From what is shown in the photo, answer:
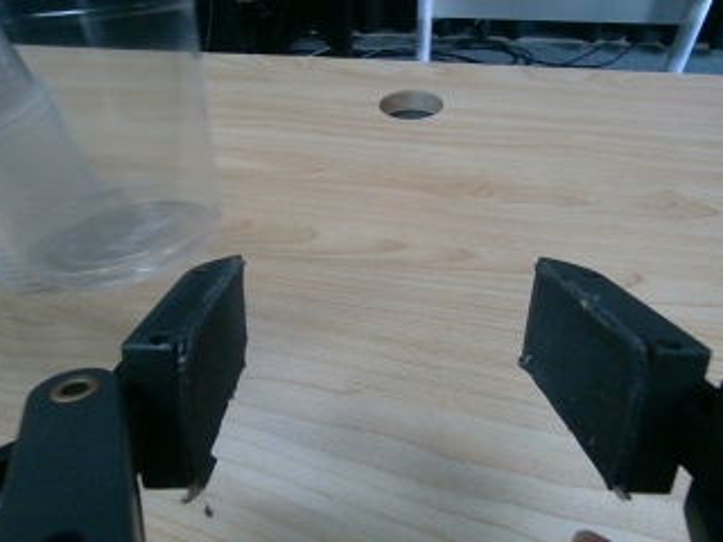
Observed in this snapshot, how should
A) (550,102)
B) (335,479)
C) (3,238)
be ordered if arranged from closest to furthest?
(335,479) < (3,238) < (550,102)

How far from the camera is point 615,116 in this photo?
0.361 metres

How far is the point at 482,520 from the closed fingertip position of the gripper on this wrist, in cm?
10.3

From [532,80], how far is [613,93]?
0.204 ft

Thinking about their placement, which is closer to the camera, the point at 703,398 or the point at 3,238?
the point at 703,398

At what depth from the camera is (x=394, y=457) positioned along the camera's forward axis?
7.25 inches

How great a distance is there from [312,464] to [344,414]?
23 millimetres

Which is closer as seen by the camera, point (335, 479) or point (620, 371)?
point (620, 371)

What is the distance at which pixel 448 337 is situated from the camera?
0.223 meters

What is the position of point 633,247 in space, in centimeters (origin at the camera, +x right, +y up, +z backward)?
(14.1, 1.2, -26.2)

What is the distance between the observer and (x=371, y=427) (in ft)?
0.633

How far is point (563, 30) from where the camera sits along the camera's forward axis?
6.277ft

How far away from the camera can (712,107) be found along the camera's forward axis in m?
0.363

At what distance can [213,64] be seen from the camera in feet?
1.542

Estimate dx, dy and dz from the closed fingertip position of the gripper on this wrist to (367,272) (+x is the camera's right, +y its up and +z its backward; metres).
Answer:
(-0.001, 0.006, -0.142)

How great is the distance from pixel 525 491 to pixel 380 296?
0.105 meters

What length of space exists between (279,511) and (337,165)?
0.727 feet

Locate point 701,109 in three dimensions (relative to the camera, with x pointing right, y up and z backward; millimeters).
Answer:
(244, 116, -362)

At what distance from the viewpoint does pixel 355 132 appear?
14.21 inches

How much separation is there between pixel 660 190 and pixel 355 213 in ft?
0.589

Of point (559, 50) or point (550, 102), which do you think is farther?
point (559, 50)

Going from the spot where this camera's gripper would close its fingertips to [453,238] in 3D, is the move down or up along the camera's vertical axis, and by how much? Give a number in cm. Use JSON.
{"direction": "up", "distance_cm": 2.4}

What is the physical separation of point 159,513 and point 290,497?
0.155 feet

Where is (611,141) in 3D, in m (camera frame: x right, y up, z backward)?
(0.167, 0.087, -0.337)

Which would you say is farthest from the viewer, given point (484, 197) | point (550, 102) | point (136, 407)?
point (550, 102)

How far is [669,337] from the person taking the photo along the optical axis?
7.3 cm

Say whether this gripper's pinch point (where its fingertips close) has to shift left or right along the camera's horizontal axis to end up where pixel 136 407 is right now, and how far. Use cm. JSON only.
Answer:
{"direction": "left", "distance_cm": 3.6}
